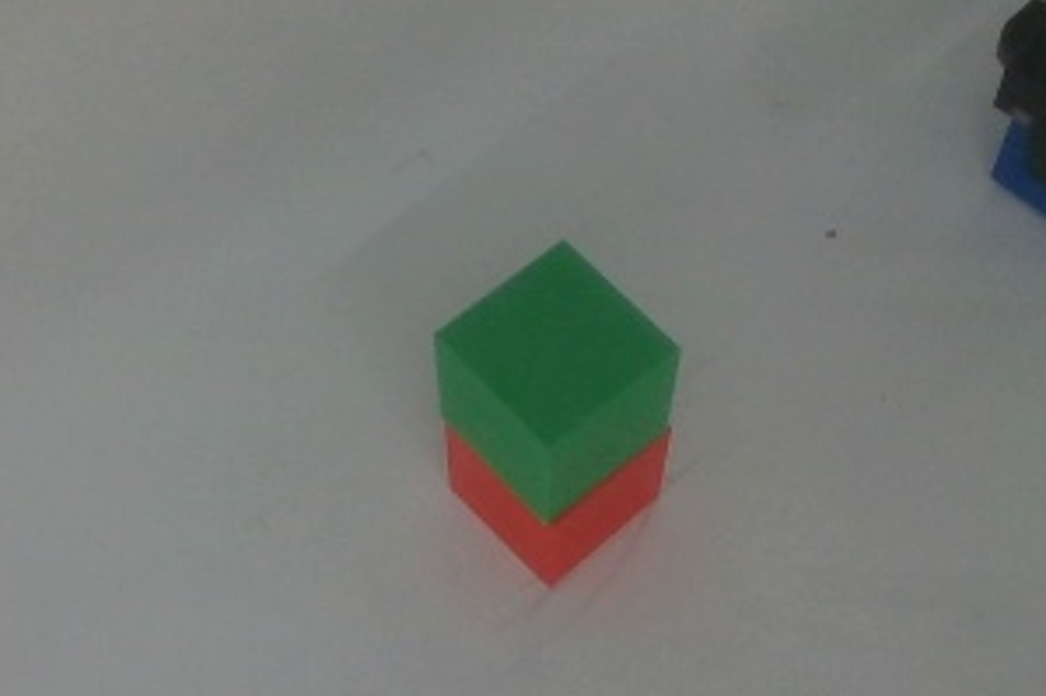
The width across the green cube works out to 6.2 cm.
From the lens, the green cube is about 42.6 cm away.
